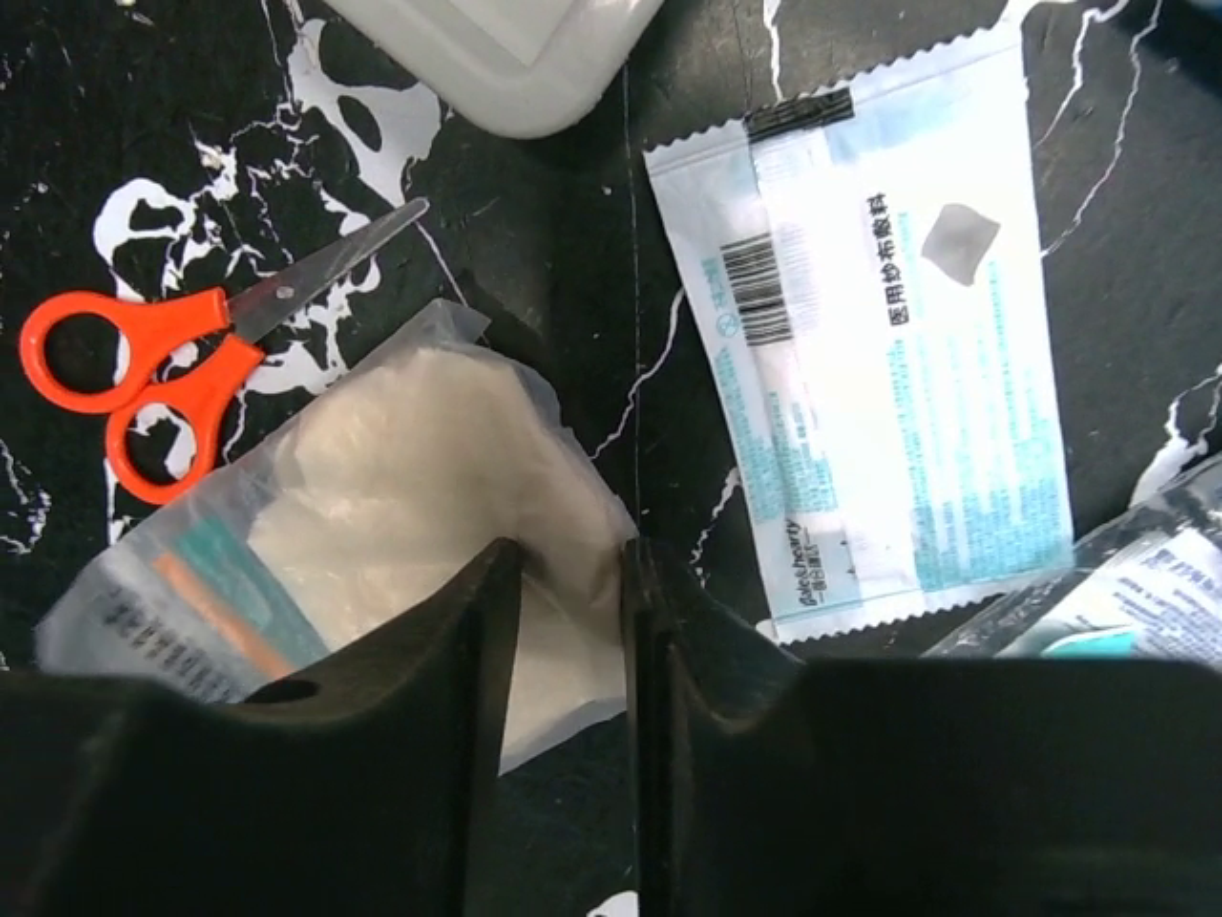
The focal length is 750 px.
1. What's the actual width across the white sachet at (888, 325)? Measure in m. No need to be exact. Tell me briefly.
Around 0.06 m, I'd say.
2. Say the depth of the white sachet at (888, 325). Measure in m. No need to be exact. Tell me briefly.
About 0.13 m.
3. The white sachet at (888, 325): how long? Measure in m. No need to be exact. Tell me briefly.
Somewhere around 0.10 m.
